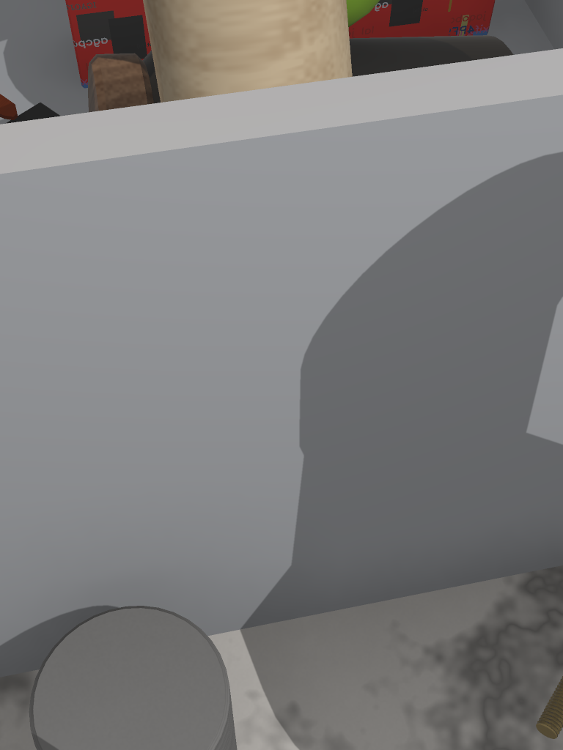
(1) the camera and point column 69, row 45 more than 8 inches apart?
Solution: Yep
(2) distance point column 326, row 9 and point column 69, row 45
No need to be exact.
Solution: 9 inches
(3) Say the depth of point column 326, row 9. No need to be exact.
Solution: 9 inches
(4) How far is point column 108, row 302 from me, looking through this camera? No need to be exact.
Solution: 7 inches
